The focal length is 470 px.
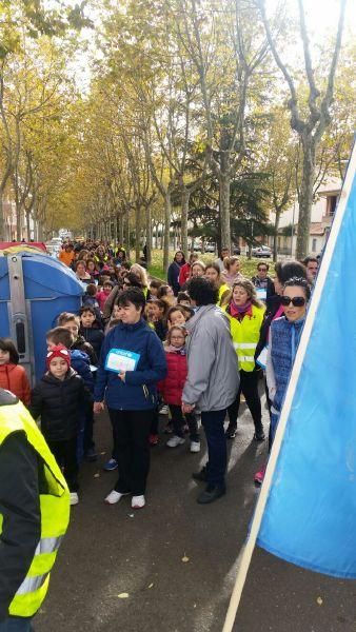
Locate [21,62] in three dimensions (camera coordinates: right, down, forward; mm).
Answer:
(-5826, -9436, 17641)

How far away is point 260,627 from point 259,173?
30.9m

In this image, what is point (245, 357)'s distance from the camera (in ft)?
17.0

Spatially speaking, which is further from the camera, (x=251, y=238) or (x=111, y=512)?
(x=251, y=238)

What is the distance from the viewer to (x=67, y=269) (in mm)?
5957

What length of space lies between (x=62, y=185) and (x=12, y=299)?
40112mm

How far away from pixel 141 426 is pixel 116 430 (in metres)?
0.26

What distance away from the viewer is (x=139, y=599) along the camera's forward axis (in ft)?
9.86

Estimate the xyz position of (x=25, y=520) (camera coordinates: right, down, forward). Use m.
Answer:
(-0.53, 0.71, 1.63)

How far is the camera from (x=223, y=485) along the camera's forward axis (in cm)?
421

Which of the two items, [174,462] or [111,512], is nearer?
[111,512]

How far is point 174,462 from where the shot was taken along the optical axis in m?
4.87

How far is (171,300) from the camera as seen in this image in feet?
21.1

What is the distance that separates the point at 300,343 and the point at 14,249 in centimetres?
454

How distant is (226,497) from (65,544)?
55.9 inches

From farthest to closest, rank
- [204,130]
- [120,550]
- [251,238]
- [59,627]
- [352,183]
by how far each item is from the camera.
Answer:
[251,238] > [204,130] > [120,550] > [59,627] > [352,183]

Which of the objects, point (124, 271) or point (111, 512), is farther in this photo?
point (124, 271)

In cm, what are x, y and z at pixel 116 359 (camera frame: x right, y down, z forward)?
(-51, 36, 395)

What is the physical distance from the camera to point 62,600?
3.01m

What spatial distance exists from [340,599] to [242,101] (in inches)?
412

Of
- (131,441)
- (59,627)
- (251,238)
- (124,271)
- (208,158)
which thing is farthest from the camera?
(251,238)

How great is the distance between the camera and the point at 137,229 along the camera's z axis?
30.1 m

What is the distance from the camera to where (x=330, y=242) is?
2.10 meters
